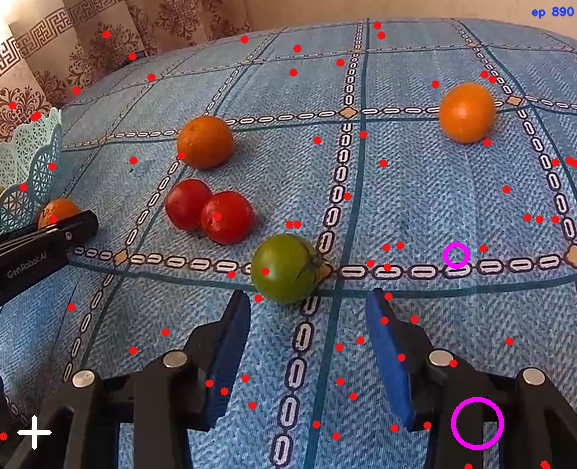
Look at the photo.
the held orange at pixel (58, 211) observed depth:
18.3 cm
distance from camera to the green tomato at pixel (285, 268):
12.6 cm
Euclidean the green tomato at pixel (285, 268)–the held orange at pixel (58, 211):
17.3 cm
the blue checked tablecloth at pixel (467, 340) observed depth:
10.8 cm
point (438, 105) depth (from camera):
20.1 cm
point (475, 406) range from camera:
5.6 cm
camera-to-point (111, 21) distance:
48.9 cm
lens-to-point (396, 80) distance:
23.2 cm
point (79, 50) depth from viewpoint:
44.2 cm
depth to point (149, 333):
14.7 cm
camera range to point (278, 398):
11.6 cm
